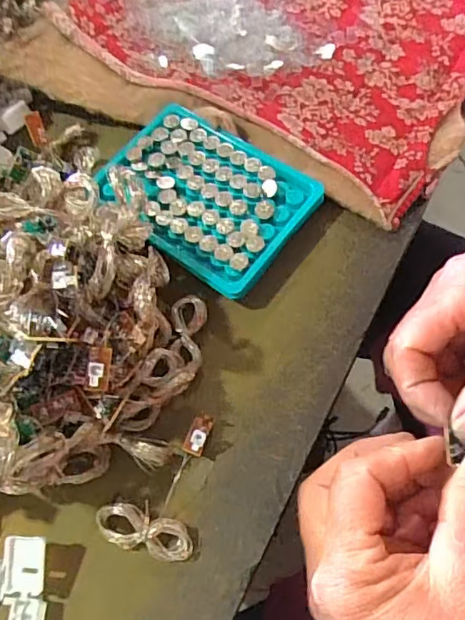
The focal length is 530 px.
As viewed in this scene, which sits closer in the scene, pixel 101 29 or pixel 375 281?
pixel 375 281

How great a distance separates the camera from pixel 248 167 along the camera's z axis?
347 mm

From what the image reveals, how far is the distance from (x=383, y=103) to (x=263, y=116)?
0.279 ft

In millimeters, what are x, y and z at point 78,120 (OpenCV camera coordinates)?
(-115, -141, 406)

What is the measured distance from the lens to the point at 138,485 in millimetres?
289

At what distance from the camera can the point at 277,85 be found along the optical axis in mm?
390

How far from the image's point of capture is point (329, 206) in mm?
345

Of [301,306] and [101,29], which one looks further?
[101,29]

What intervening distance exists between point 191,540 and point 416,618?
12.0 cm

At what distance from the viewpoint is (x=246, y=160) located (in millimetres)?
349

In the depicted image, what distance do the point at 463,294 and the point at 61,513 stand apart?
0.234 m

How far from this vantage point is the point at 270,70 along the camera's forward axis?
39.5 cm

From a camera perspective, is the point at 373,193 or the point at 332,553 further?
the point at 373,193

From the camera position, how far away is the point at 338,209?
34.4 cm

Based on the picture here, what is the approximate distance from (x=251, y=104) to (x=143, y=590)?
1.024 feet

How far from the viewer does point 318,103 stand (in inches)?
14.87

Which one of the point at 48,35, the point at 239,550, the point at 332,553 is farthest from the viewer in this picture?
the point at 48,35

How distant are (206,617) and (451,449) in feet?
0.473

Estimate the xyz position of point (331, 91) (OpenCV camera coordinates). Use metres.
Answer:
(0.071, -0.156, 0.382)

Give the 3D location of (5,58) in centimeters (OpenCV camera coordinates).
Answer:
(-16.1, -17.8, 39.0)

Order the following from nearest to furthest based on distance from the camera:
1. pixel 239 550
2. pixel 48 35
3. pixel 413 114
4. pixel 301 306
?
pixel 239 550 < pixel 301 306 < pixel 413 114 < pixel 48 35

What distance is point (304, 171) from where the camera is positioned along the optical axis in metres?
0.352

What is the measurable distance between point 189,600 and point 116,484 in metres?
0.070
